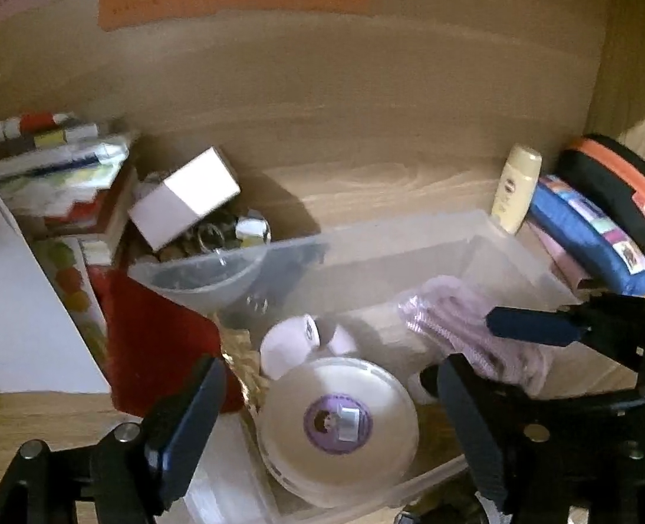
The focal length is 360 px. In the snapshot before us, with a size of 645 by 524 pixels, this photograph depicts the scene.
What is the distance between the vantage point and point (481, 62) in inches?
11.18

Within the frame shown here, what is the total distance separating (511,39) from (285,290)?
1.067ft

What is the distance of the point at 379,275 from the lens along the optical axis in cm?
26.7

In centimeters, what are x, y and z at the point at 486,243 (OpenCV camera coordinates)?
(12.7, -1.5, 26.0)

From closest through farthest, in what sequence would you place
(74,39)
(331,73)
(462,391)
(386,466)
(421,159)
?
(462,391) → (386,466) → (74,39) → (331,73) → (421,159)

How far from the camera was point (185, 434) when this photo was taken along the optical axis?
0.259 feet

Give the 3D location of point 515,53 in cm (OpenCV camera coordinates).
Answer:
(19.5, -21.4, 28.7)

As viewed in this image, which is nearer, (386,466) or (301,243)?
(386,466)

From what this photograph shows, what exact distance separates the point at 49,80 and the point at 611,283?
19.48 inches

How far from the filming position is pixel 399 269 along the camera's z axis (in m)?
0.27

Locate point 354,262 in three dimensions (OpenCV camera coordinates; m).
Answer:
(0.022, 0.000, 0.250)

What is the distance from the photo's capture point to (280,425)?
13.6cm

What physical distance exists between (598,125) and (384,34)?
31.0 cm

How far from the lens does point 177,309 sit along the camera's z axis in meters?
0.18

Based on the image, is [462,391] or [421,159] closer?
[462,391]

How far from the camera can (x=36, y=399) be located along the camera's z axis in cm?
19.0

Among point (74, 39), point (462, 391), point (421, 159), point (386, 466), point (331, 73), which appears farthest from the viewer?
point (421, 159)

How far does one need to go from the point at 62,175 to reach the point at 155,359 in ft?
0.36

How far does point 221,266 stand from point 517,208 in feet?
0.98

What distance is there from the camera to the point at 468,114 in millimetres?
313

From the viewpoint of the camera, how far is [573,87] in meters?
0.32
